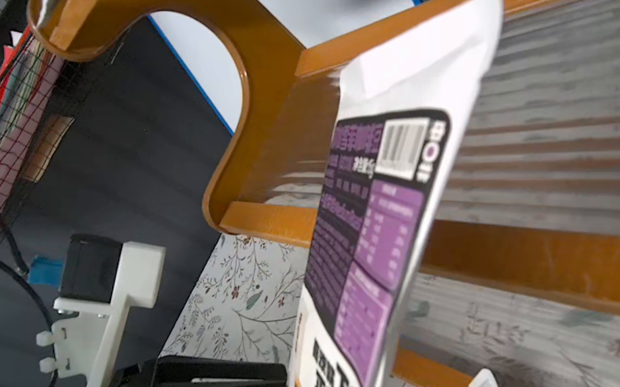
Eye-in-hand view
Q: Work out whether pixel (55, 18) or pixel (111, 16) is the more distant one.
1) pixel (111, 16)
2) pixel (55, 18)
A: 1
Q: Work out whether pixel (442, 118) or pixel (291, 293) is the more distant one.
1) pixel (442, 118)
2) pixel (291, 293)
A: 2
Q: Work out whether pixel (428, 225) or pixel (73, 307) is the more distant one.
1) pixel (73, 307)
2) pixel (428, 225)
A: 1
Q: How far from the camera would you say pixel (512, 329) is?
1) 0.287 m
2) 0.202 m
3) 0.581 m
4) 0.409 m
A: 1
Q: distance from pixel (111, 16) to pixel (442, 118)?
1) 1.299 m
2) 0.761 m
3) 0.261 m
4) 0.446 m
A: 3
